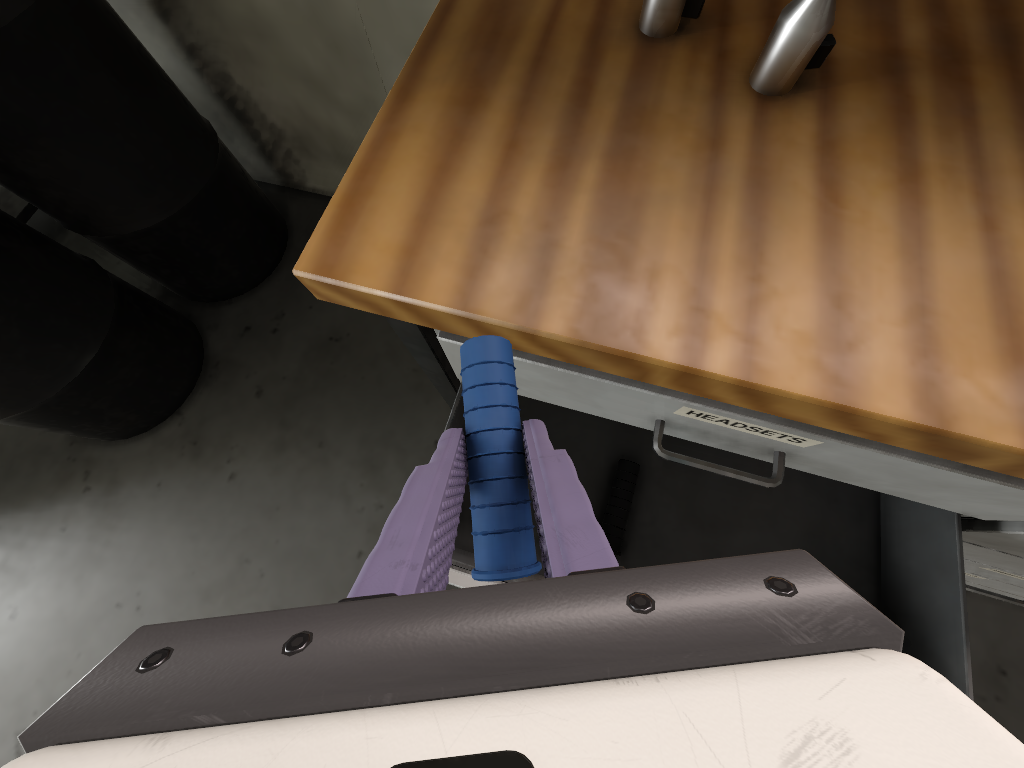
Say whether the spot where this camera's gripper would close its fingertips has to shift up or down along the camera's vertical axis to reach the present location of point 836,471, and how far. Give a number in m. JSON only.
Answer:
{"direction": "down", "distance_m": 0.057}

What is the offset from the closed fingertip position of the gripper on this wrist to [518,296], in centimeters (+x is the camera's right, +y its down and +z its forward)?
(1.4, -9.4, 6.0)

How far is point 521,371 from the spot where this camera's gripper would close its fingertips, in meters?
0.180

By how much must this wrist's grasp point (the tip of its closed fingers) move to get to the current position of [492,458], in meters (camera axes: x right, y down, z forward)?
(0.000, 0.003, -0.021)

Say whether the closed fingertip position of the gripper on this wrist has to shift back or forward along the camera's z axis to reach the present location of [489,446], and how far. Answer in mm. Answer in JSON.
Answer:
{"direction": "back", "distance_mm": 19}

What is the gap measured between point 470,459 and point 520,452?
0.025m

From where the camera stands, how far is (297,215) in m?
1.461

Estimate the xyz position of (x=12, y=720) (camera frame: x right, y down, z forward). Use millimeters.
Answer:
(-1281, 863, 971)

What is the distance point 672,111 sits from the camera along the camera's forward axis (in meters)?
0.317

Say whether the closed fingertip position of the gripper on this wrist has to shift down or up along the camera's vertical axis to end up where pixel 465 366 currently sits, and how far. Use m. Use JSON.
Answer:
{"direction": "up", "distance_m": 0.042}

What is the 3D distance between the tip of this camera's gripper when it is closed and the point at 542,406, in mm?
372

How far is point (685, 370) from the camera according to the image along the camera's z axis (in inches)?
9.72

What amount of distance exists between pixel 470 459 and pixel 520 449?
2.6cm

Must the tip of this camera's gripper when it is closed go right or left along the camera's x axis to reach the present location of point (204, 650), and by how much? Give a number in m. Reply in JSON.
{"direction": "left", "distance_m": 0.043}

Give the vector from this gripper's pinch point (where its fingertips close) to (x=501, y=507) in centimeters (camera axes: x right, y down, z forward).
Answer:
(0.4, 2.5, -2.8)

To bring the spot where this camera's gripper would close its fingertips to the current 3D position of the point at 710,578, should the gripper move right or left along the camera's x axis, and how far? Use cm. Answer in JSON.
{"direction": "right", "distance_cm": 4.5}

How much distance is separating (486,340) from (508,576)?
4.53 inches

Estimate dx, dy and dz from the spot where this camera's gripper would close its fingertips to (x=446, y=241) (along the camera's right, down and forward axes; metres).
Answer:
(-0.040, -0.139, 0.077)

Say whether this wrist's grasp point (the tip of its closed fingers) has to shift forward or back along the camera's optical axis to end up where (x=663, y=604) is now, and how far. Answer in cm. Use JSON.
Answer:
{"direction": "back", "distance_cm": 14.2}

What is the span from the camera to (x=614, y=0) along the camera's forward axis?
36.6 centimetres
